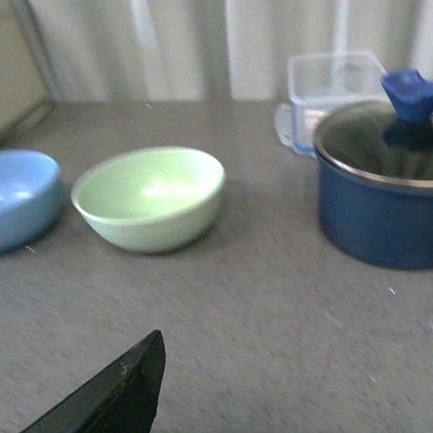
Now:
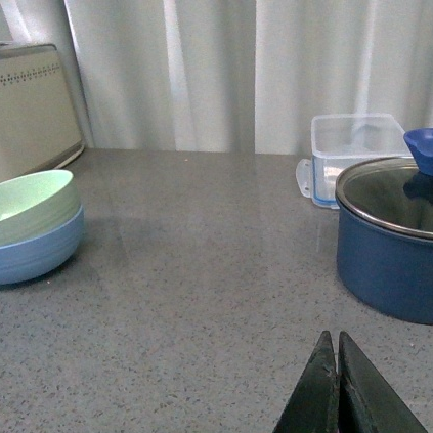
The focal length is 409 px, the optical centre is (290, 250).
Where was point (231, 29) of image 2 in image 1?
out of view
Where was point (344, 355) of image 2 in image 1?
on the gripper
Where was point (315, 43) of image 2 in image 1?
out of view
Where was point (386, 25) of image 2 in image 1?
out of view
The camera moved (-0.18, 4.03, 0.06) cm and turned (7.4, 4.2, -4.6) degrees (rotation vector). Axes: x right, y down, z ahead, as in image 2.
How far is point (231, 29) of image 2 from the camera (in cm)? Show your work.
Match in image 1: out of view, so can't triangulate
Depth ≈ 64.3 cm
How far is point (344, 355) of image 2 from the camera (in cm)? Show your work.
Match in image 1: it moves with the camera, so can't triangulate
Depth ≈ 8.8 cm
